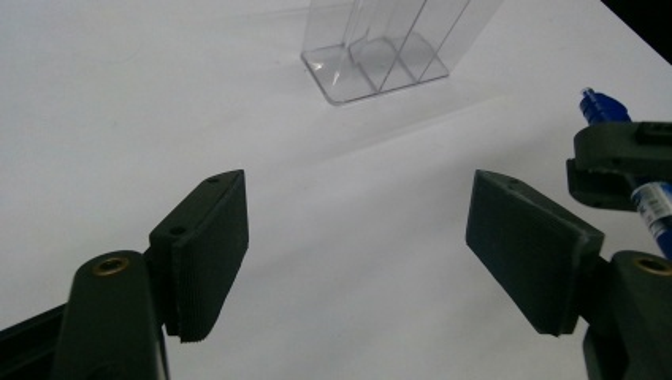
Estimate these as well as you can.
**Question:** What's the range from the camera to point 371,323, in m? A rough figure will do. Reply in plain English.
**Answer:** The camera is 0.19 meters from point 371,323.

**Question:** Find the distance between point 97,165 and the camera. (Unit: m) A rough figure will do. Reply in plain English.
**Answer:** Estimated at 0.20 meters.

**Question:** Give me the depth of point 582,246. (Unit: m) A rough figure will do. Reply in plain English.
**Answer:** That's 0.07 meters.

